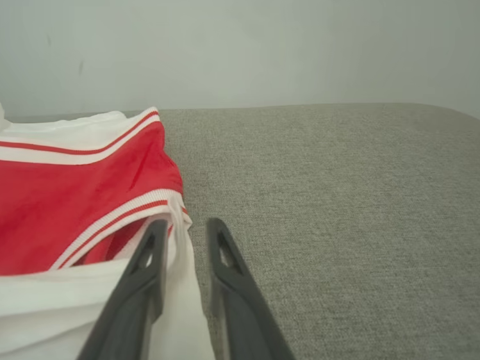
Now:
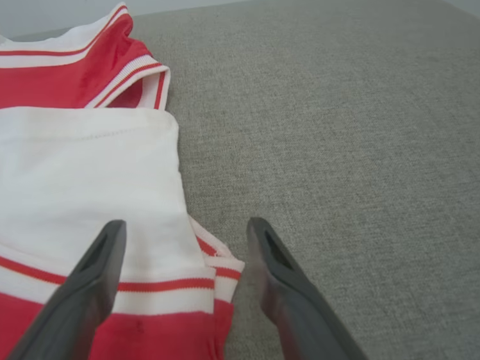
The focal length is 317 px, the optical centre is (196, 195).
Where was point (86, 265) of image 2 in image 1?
on the gripper
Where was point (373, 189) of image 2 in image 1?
out of view
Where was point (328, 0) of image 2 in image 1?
[381, 135]
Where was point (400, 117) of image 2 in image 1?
out of view
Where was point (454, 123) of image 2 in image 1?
out of view
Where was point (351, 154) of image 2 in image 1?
out of view
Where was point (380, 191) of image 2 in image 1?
out of view
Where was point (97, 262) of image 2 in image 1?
on the gripper
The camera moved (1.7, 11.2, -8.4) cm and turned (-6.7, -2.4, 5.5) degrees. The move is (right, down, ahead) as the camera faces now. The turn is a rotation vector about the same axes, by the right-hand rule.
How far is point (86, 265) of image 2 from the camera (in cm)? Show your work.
In image 1: it moves with the camera, so can't triangulate
Depth by eye ~ 8.6 cm
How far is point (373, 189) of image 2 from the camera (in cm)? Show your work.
In image 1: out of view, so can't triangulate
Depth by eye ~ 15.0 cm
